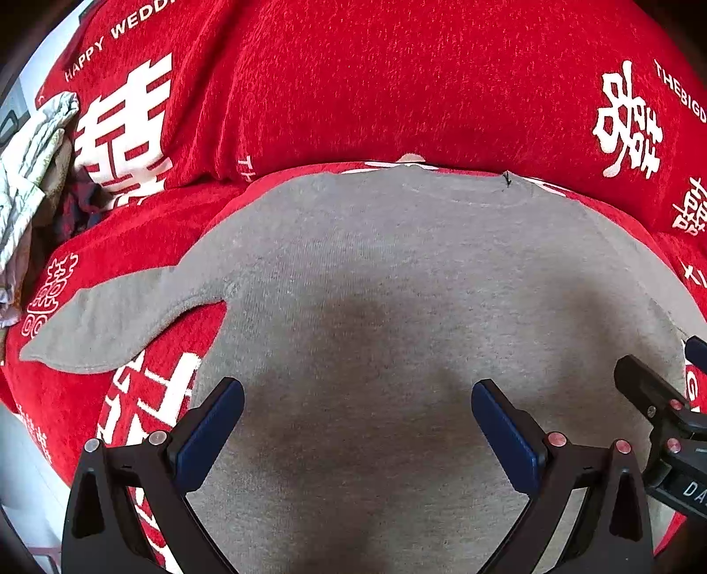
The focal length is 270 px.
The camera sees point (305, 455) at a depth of 4.9 in.
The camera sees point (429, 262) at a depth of 7.8 in.
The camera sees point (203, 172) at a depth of 13.8 in.
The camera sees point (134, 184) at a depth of 14.5 in.
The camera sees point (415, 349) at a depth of 6.1 in.
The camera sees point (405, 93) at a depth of 9.5 in.
